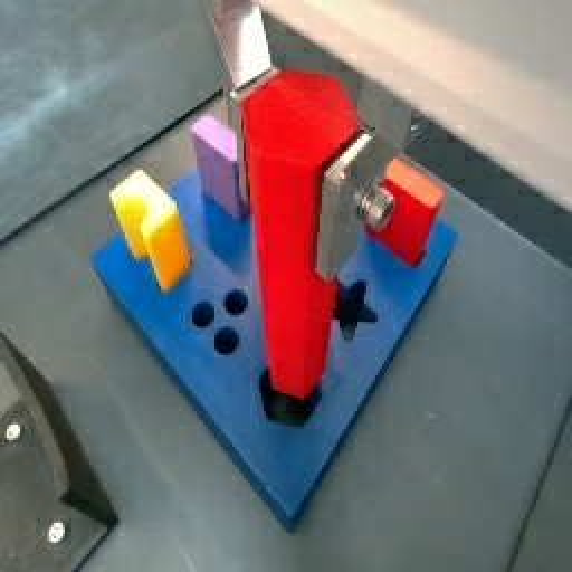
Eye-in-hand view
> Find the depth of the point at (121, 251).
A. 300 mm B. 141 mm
A
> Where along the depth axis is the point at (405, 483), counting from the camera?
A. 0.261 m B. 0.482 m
A
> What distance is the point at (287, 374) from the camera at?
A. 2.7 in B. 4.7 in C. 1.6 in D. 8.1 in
D
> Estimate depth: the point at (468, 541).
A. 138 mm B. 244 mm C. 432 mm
B
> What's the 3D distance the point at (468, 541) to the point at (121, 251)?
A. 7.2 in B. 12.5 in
B
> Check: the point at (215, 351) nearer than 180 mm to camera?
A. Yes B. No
B
